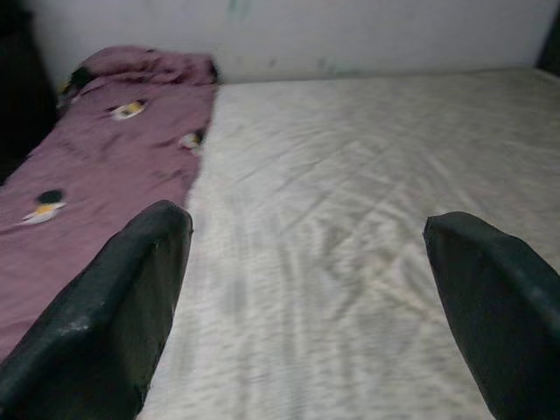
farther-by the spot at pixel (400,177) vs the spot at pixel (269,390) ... 0.371 m
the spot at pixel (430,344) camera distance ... 0.488 m
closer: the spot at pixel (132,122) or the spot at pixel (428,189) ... The spot at pixel (428,189)
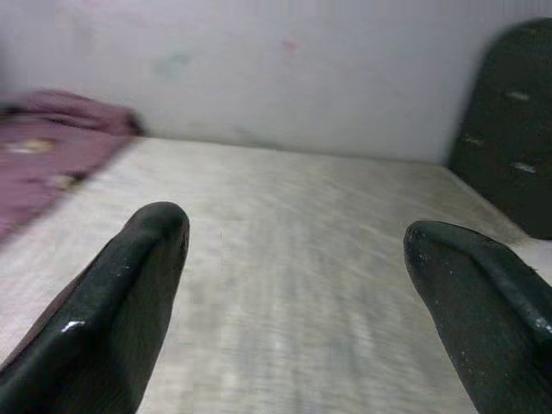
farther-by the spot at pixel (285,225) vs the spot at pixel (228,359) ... 0.362 m
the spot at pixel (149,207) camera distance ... 0.098 m
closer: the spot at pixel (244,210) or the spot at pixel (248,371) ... The spot at pixel (248,371)
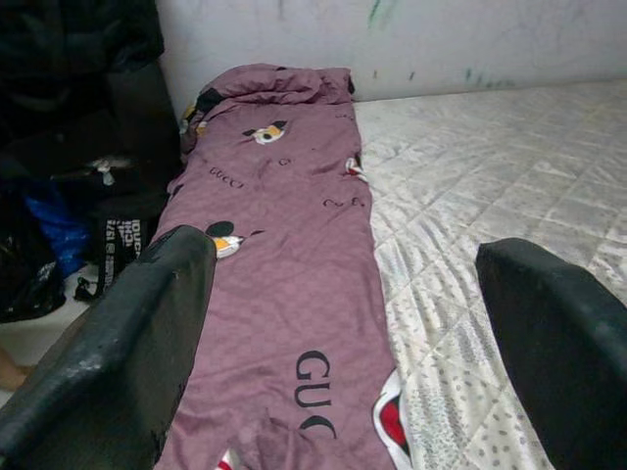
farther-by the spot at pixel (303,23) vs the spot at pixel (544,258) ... 1.141 m
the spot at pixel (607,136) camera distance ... 0.997 m
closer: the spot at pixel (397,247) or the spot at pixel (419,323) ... The spot at pixel (419,323)
